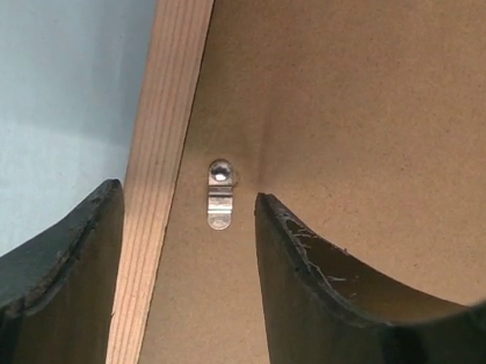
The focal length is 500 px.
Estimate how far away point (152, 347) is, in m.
0.18
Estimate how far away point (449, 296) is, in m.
0.17
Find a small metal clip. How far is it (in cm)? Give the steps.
Location: (223, 173)
Edge pixels: (218, 229), (221, 160)
Size in the image = √((221 − 218)² + (229 − 160)²) = 69 px
Actual size ≈ 2.4 cm
Distance = focal length × actual size / size in the image = 500 × 2.4 / 69 = 17.4 cm
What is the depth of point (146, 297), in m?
0.17
